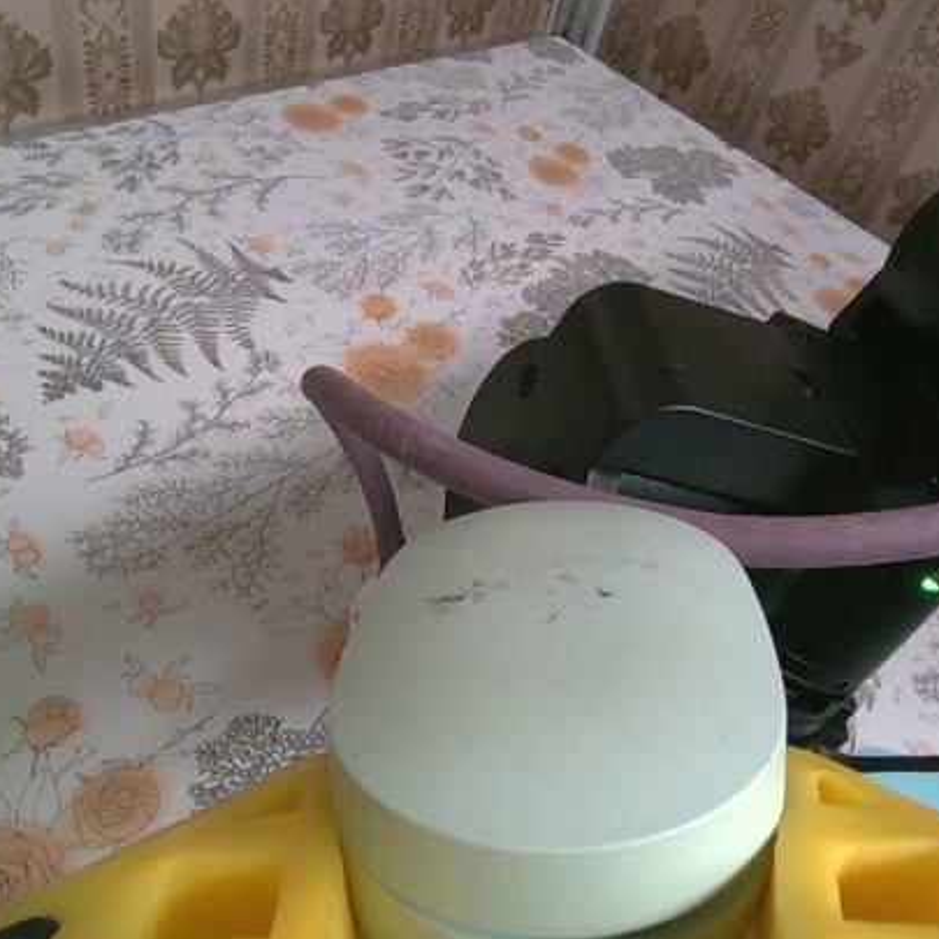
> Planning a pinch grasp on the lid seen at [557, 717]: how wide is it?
3.7 centimeters
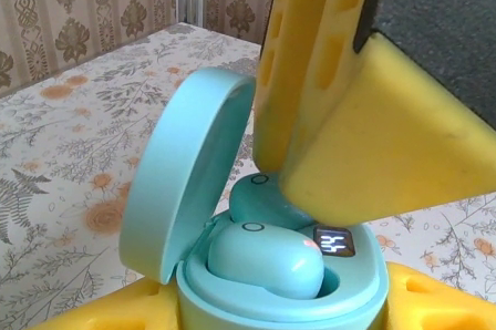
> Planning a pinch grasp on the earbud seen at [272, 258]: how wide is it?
1.1 centimeters
